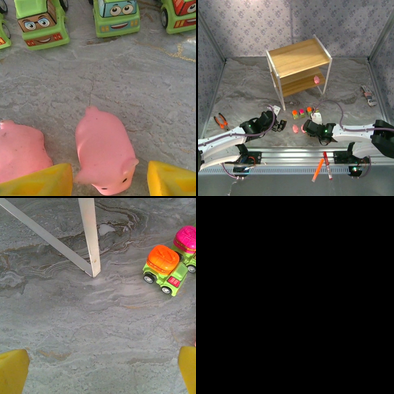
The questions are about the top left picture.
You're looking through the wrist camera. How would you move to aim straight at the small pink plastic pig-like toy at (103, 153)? 0.3 centimeters to the left, 1.4 centimeters up.
